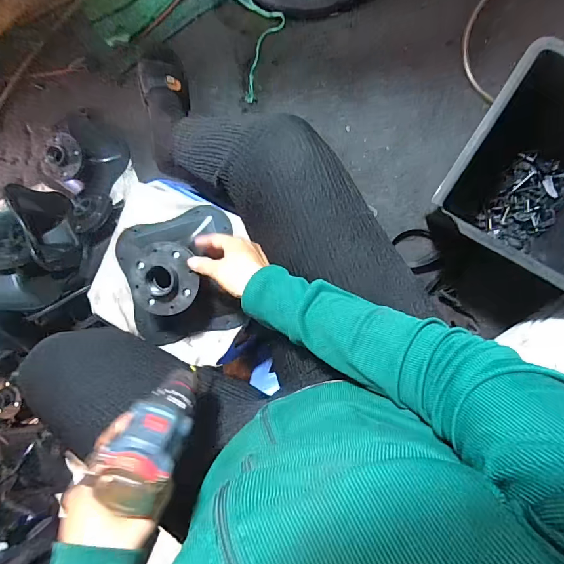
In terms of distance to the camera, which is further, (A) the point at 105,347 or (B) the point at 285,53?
(B) the point at 285,53

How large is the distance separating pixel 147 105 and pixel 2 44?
14.99 inches

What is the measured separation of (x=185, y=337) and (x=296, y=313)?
0.266 meters

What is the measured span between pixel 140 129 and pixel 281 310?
637 mm

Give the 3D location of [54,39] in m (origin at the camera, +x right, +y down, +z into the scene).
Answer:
(-0.507, -0.540, 0.821)

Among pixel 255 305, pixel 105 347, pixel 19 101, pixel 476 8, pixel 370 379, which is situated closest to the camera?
pixel 370 379

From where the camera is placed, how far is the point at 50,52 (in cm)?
82.6

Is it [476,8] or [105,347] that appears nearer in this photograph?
[105,347]

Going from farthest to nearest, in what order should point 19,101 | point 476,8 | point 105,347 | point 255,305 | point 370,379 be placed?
1. point 19,101
2. point 476,8
3. point 105,347
4. point 255,305
5. point 370,379

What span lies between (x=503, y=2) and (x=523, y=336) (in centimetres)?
60.8

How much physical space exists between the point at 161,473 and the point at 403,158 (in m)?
0.686

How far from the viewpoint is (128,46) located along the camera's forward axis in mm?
796

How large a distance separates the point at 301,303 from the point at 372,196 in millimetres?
464

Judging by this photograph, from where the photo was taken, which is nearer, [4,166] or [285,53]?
[285,53]

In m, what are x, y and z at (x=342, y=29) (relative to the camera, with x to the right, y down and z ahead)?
(0.125, -0.523, 0.766)

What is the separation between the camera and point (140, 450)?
30.0 centimetres

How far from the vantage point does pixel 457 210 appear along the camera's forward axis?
0.705 metres

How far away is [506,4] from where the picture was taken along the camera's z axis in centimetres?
67.7

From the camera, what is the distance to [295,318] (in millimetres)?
376

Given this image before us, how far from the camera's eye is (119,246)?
0.573m

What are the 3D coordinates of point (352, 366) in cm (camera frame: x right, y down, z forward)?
(6.8, 8.2, 35.7)

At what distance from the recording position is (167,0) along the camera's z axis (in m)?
0.785

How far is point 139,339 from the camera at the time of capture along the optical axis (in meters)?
0.564
